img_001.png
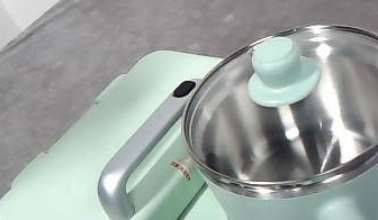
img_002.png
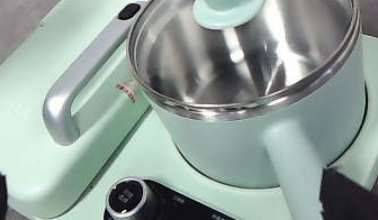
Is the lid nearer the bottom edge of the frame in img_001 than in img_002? yes
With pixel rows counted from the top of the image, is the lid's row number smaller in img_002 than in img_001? yes
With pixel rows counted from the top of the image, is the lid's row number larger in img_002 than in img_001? no
